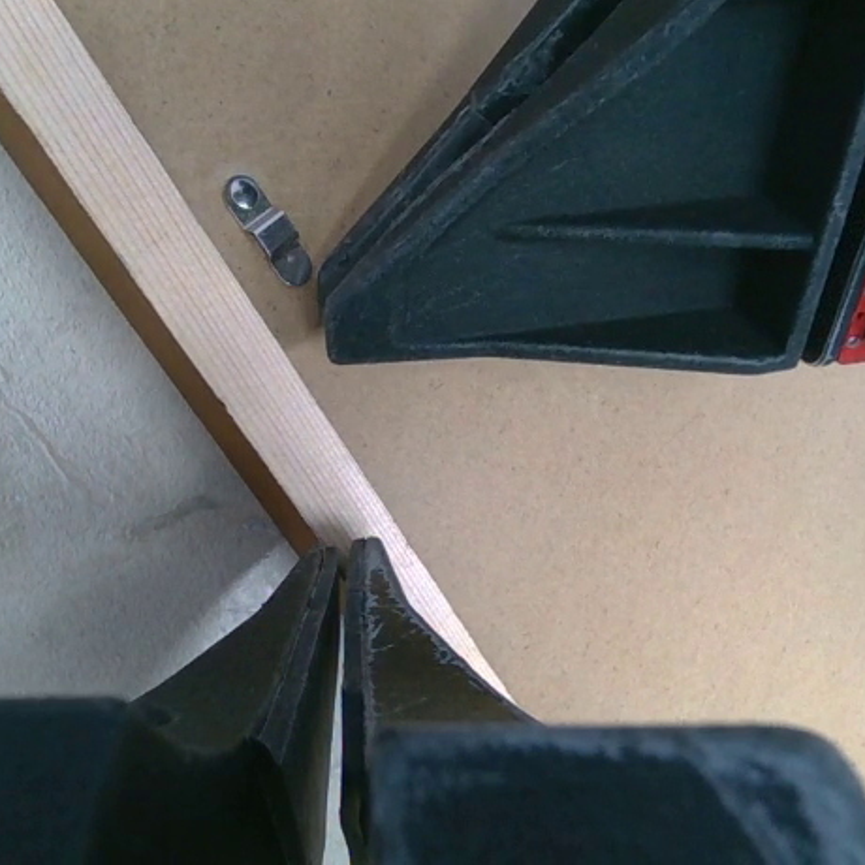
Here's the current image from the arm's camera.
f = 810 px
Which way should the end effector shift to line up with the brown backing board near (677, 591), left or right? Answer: right
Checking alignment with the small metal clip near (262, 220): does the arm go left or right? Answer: left
